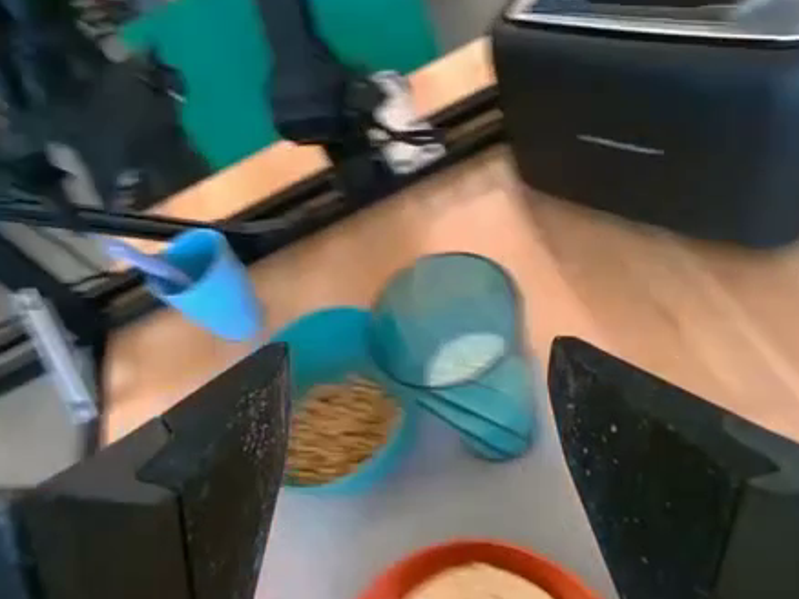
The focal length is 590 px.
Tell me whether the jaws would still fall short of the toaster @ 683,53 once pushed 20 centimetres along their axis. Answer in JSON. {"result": true}
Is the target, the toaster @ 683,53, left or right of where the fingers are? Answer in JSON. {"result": "right"}
